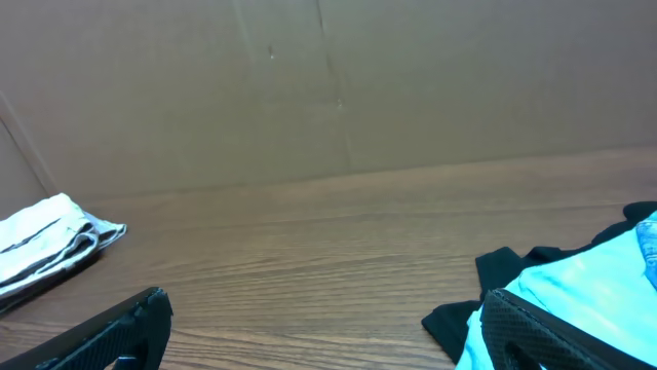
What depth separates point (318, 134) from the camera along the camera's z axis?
2.091ft

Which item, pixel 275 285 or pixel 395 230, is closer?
pixel 275 285

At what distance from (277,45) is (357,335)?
1.584 feet

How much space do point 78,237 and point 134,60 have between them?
354 mm

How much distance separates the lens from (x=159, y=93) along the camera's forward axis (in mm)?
677

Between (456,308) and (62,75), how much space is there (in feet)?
2.87

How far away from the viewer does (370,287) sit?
0.37m

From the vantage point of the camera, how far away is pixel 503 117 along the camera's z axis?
550 millimetres

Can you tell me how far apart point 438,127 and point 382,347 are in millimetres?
404

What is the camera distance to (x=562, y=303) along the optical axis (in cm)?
26.9

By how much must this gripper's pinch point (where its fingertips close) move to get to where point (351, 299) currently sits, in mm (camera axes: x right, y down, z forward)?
(28, 89, 261)

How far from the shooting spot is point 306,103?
0.62m

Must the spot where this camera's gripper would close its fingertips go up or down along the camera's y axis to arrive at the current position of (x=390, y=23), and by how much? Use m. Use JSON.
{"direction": "up", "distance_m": 0.290}

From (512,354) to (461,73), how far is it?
0.53 metres

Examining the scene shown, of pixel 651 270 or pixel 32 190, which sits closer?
pixel 651 270

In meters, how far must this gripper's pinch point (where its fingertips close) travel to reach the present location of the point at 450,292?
0.28

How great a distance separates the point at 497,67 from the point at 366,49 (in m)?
0.21

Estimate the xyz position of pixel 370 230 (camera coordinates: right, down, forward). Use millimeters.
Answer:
(62, 65, 465)

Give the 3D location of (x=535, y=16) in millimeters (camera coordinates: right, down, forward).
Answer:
(307, -244, 482)

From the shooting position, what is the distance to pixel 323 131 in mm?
632

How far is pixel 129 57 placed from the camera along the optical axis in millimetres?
656

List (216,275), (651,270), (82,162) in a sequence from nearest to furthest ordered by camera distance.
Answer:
(651,270), (216,275), (82,162)

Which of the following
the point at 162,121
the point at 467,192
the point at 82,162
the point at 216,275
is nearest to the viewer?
the point at 216,275

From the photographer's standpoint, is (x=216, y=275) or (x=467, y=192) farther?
(x=467, y=192)

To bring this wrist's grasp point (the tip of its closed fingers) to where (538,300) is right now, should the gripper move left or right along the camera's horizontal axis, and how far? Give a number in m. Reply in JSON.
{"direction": "right", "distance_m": 0.179}

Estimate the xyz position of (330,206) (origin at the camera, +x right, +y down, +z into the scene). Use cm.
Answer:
(0.8, 3.7, 55.7)

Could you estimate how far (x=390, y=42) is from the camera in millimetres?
540
